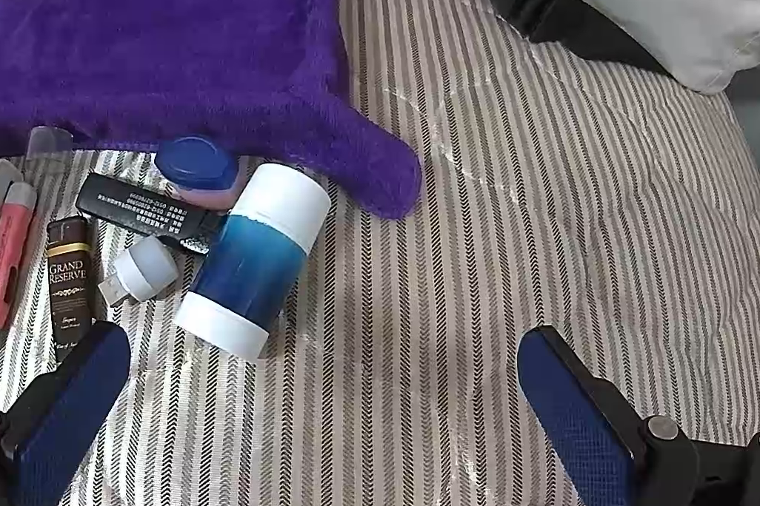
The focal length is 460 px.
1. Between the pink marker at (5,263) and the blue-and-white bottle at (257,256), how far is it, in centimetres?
about 13.4 cm
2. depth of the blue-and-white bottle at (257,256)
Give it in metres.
about 0.167 m
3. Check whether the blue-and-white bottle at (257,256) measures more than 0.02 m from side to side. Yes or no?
yes
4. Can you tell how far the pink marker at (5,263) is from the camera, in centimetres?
about 18.3 cm
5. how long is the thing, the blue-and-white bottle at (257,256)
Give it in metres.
about 0.074 m
